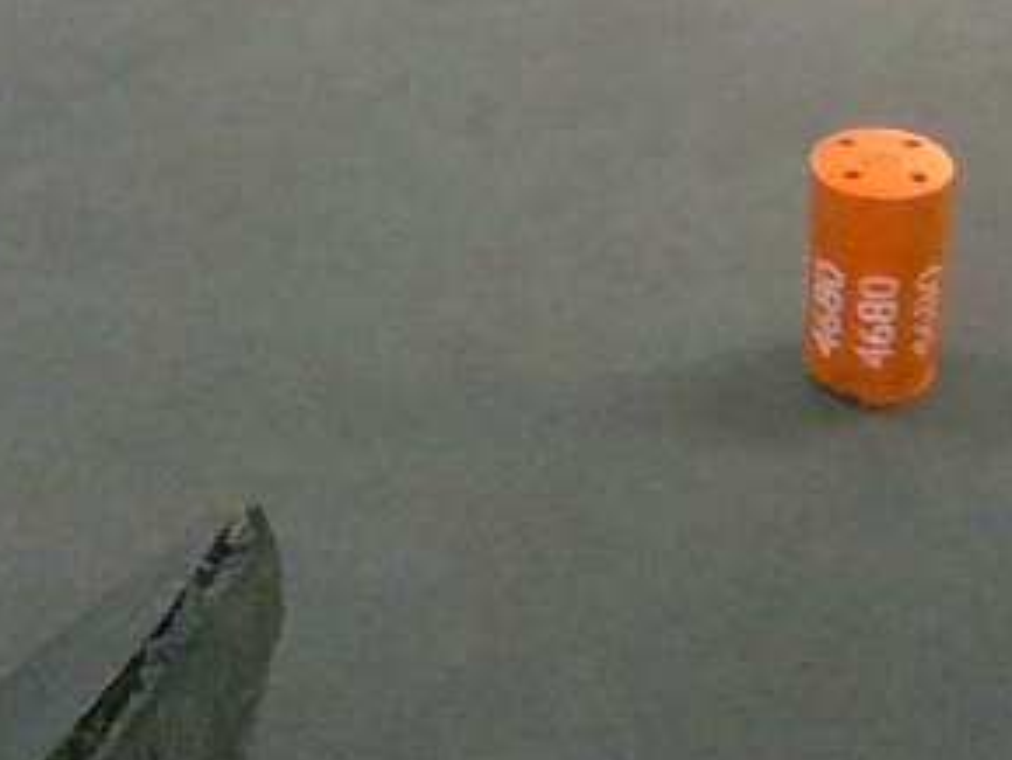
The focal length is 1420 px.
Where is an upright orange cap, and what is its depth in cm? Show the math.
Position in the image: (884, 267)
Edge pixels: (870, 408), (884, 128)
Size in the image = √((884 - 870)² + (408 - 128)²) = 280 px
True size ≈ 9.2 cm
Depth = focal length · true size / size in the image = 1420 · 9.2 / 280 = 46.7 cm
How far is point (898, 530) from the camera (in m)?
0.41
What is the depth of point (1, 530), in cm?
41.0
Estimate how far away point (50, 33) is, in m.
0.74
